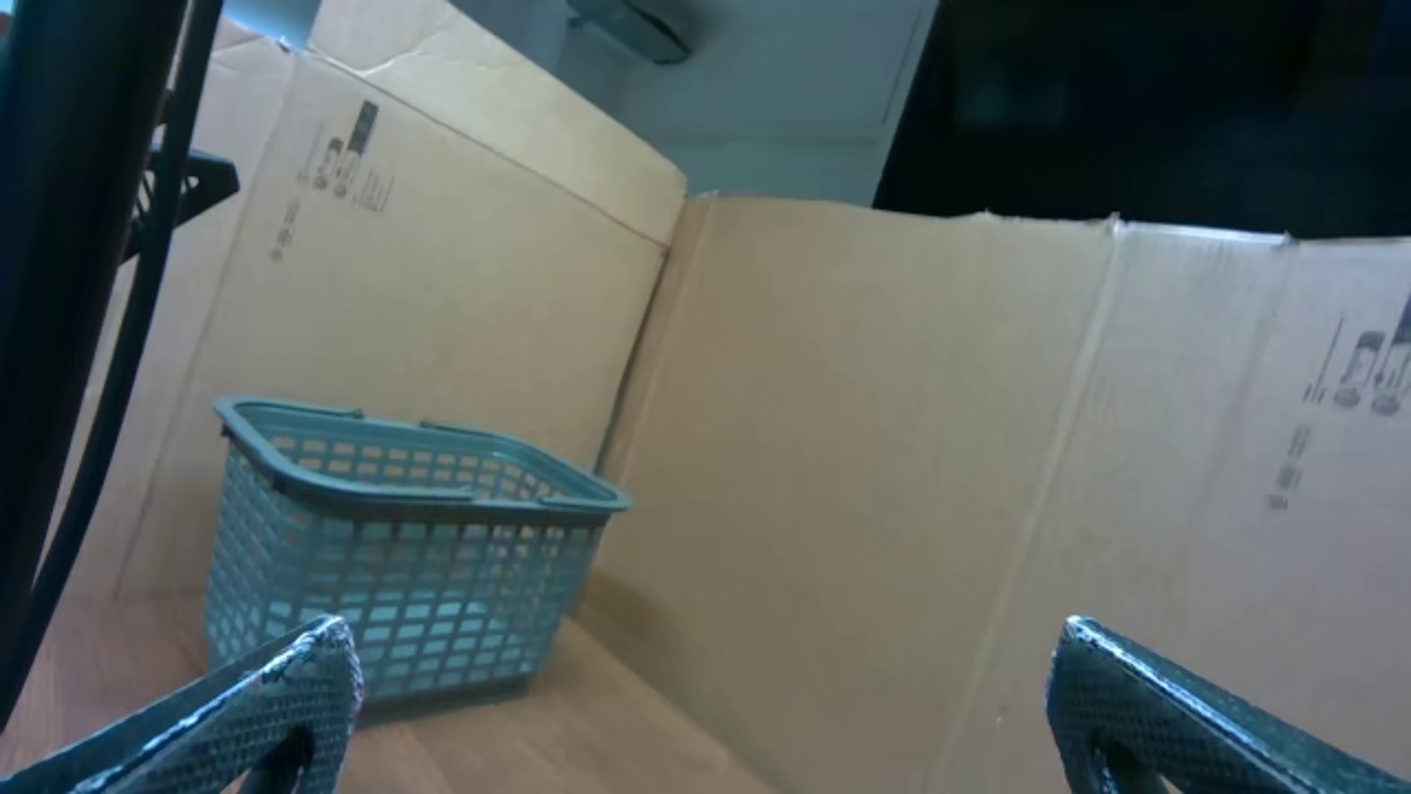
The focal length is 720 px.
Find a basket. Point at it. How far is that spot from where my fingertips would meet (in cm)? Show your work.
Where the fingertips would meet: pixel (697, 656), depth ≈ 9.5 cm
Basket: pixel (413, 528), depth ≈ 70.0 cm
Forward = object depth - fingertip depth = 70.0 - 9.5 = 60.5 cm
Right of the fingertips ≈ -28.0 cm
Down from the fingertips ≈ 9.7 cm
Straight-line distance = √(forward² + right² + down²) = √(60.5² + (-28.0)² + 9.7²) = 67.4 cm
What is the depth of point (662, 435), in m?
1.209
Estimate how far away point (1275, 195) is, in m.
2.040
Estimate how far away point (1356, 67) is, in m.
1.974
